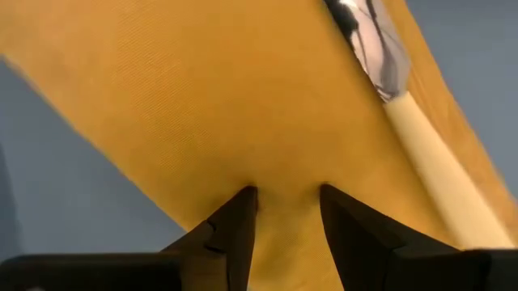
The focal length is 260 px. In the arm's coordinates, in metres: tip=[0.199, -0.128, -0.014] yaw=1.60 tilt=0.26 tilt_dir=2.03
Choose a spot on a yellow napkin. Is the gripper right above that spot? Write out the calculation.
Yellow napkin: pixel (288, 182)
Where the gripper would land: (285, 193)
Offset right in the picture ≈ 0.000 m
Offset up in the picture ≈ 0.006 m
Picture right, in the arm's axes = (cos(yaw), sin(yaw)) = (cos(1.60), sin(1.60)) = (-0.029, 1.000)
Picture up, in the arm's axes = (-sin(yaw), cos(yaw)) = (-1.000, -0.029)
Move = offset right · picture right + offset up · picture up = 0.000 · (-0.029, 1.000) + 0.006 · (-1.000, -0.029) = (-0.006, 0.000) m
Goal = tip + move = (0.199, -0.128) + (-0.006, 0.000) = (0.193, -0.128) m
Distance to move = √((-0.006)² + 0.000²) = 0.006 m
Lined up (within 0.02 m)? 0.006 < 0.02, so yes
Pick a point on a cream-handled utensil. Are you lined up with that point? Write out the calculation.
Cream-handled utensil: pixel (421, 138)
Where the gripper would land: (285, 193)
Offset right in the picture ≈ 0.050 m
Offset up in the picture ≈ 0.024 m
Picture right, in the arm's axes = (cos(yaw), sin(yaw)) = (cos(1.60), sin(1.60)) = (-0.029, 1.000)
Picture up, in the arm's axes = (-sin(yaw), cos(yaw)) = (-1.000, -0.029)
Move = offset right · picture right + offset up · picture up = 0.050 · (-0.029, 1.000) + 0.024 · (-1.000, -0.029) = (-0.025, 0.049) m
Goal = tip + move = (0.199, -0.128) + (-0.025, 0.049) = (0.174, -0.079) m
Distance to move = √((-0.025)² + 0.049²) = 0.055 m
Lined up (within 0.02 m)? 0.055 ≥ 0.02, so no
